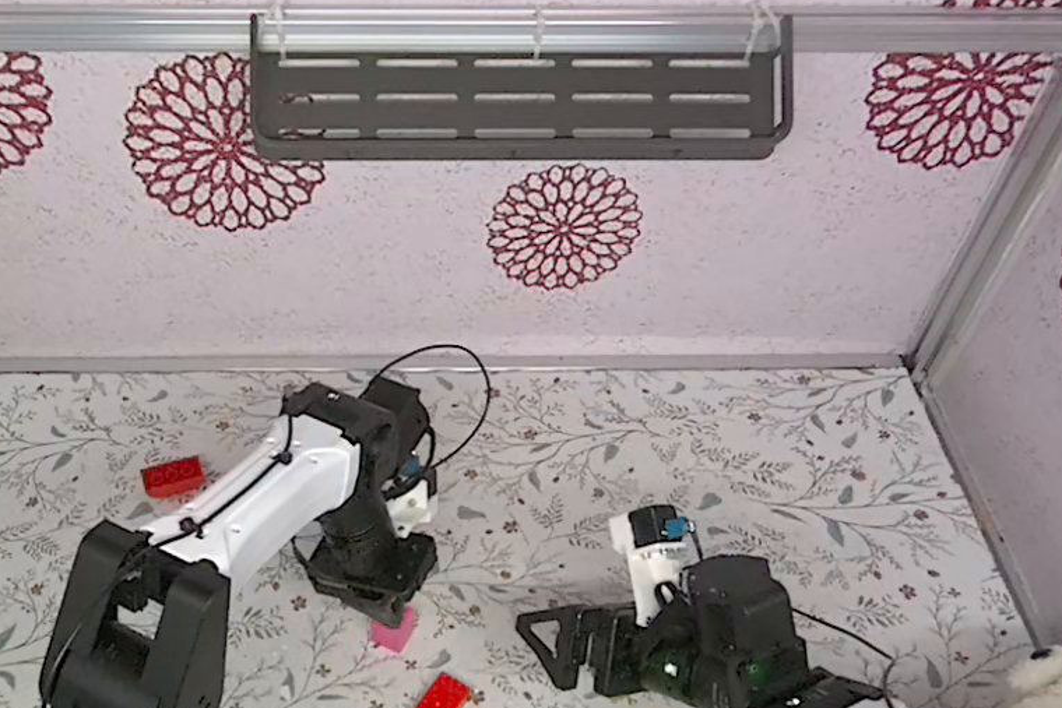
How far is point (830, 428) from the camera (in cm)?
118.4
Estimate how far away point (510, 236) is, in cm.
116.0
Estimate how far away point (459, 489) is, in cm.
113.1
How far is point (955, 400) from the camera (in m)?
1.244
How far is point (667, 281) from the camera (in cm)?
120.7
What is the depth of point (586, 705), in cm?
96.0
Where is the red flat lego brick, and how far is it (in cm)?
(446, 700), 94.6 cm
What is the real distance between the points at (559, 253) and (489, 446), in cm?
23.5
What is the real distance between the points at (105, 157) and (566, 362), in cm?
58.7
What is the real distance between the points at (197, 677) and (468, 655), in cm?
45.1
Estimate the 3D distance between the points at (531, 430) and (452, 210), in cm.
26.2
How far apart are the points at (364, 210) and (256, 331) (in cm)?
21.4
